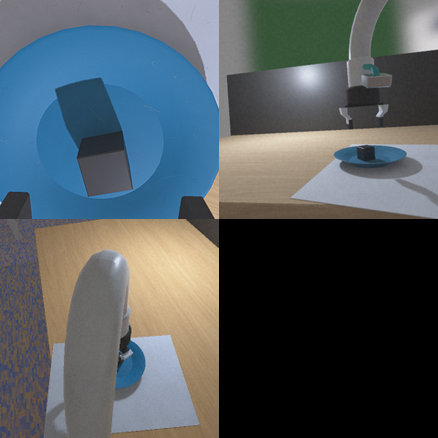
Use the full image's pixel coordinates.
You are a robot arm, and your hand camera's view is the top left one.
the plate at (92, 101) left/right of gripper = left
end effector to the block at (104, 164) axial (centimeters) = 5.1
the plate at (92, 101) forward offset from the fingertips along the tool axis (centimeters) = 8.4
